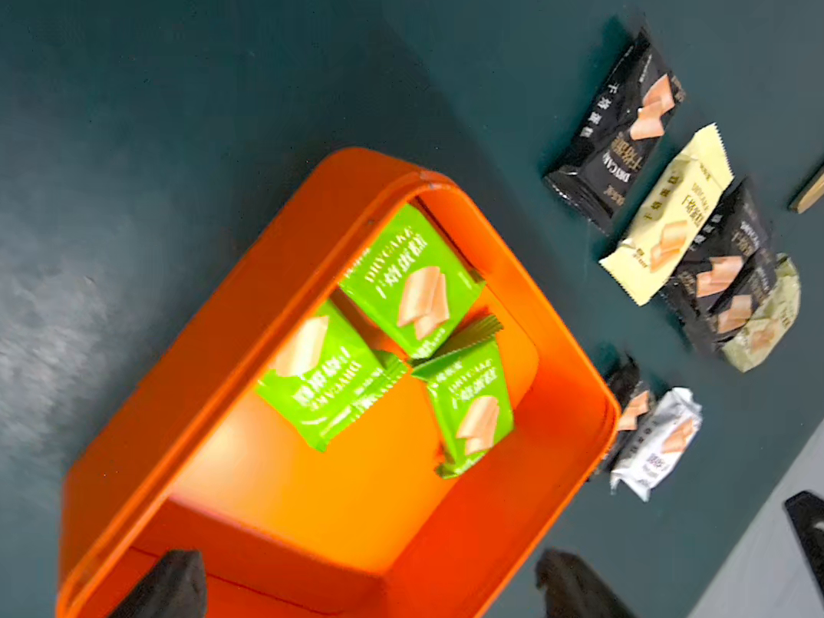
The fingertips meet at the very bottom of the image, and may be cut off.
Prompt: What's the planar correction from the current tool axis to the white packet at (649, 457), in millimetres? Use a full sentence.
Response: In the end effector's frame, pointing the fingers straight at the white packet at (649, 457) calls for a shift of 190 mm to the right and 167 mm down.

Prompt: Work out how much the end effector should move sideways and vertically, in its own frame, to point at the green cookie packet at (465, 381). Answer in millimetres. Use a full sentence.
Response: The in-plane displacement from the gripper axis to the green cookie packet at (465, 381) amounts to 44 mm to the right and 58 mm down.

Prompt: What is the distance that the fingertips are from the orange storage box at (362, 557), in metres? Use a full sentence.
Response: Measured from the fingertips, the orange storage box at (362, 557) is 0.199 m away.

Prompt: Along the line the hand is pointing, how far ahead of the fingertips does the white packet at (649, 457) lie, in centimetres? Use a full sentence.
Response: The forward offset of the white packet at (649, 457) from the gripper's fingertips along the gripper's pointing direction is 20.7 cm.

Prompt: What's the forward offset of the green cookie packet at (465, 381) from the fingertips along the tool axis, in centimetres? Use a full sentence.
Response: Only counting the approach direction, the green cookie packet at (465, 381) is forward of the fingertip plane by 14.0 cm.

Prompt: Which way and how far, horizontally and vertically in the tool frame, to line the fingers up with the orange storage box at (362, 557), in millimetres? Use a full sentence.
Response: To line the gripper up with the orange storage box at (362, 557) in its own frame, it should move 6 mm to the left and 155 mm down.

